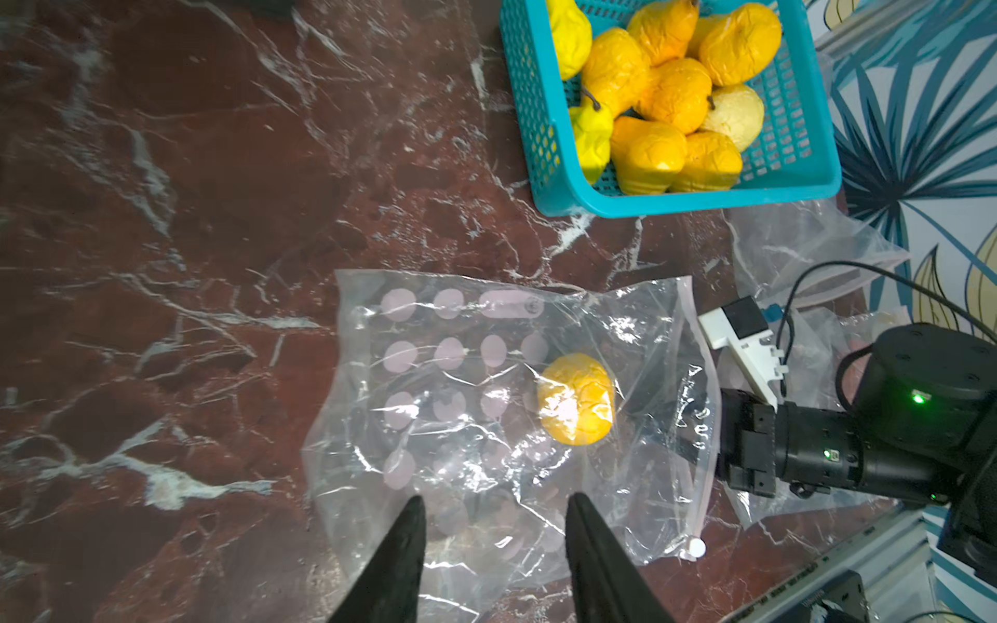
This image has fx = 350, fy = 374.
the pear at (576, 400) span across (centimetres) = 6.1
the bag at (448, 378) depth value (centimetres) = 28.9
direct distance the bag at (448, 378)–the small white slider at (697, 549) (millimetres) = 254
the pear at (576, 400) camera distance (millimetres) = 272
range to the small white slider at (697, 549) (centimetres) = 30.0
